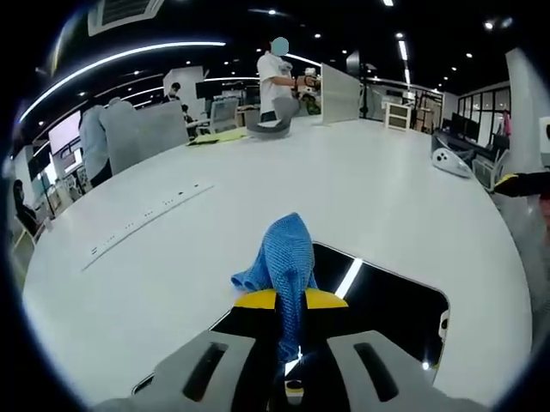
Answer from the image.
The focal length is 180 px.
Input: Estimate the distance between the camera and the wide white counter @ (369,190).
(A) 17.2 cm
(B) 27.0 cm
Output: B
Input: What's the distance to the upright pale panel @ (339,94) from the camera position?
(A) 95.0 cm
(B) 61.5 cm
(C) 146.9 cm
(D) 39.8 cm
Output: A
Input: Depth-wise, pixel (253,172) or the yellow-green sheet @ (215,136): which comes first?
(A) pixel (253,172)
(B) the yellow-green sheet @ (215,136)
Output: A
Input: Quick one: pixel (409,156) nearer the lens than the white shirt @ (269,88)?
(A) No
(B) Yes
Output: B
